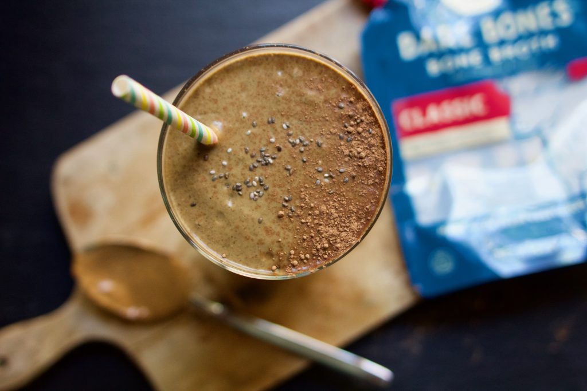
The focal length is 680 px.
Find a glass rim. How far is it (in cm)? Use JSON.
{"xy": [345, 73], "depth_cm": 25.0}
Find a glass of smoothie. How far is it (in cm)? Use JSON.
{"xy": [277, 162], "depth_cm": 24.7}
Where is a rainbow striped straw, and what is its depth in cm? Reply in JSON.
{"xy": [161, 108], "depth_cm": 21.6}
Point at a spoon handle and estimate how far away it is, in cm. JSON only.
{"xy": [298, 342], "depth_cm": 29.3}
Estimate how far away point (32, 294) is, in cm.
32.4
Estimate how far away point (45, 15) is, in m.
0.33
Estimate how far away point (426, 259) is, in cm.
29.5
